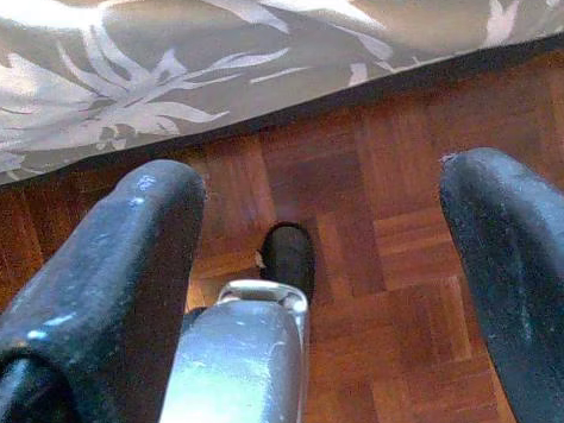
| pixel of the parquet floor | (413, 291) |
